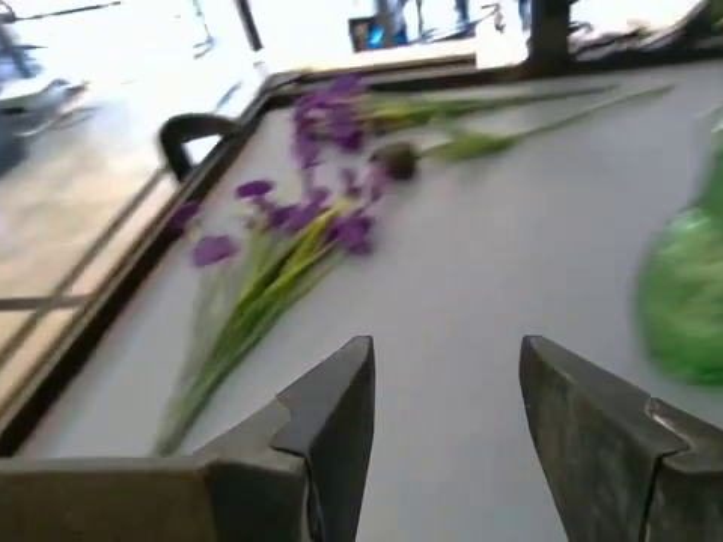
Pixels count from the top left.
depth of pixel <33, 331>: 1.82 meters
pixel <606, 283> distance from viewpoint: 0.30 meters
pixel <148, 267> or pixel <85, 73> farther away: pixel <85, 73>
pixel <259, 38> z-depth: 3.70 meters
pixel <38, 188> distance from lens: 2.78 meters
